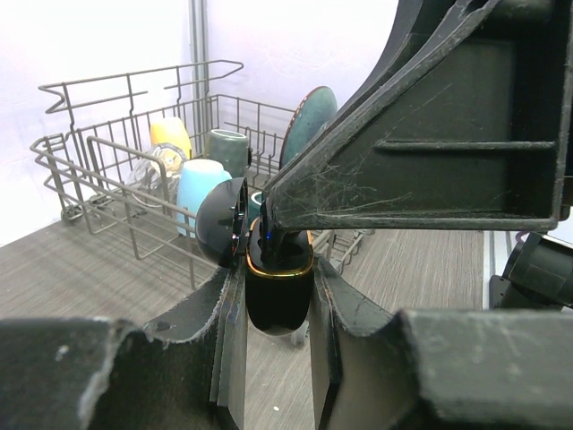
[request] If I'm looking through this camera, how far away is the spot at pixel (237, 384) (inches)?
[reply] I'd estimate 3.7 in.
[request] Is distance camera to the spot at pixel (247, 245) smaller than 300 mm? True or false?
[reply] True
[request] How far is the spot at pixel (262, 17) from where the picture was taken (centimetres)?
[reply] Roughly 75.9 cm.
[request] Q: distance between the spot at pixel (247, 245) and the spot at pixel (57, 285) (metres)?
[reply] About 0.487 m.
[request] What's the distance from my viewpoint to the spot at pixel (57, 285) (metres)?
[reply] Maybe 0.486 m.
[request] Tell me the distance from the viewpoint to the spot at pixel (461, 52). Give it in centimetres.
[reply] The depth is 9.9 cm.
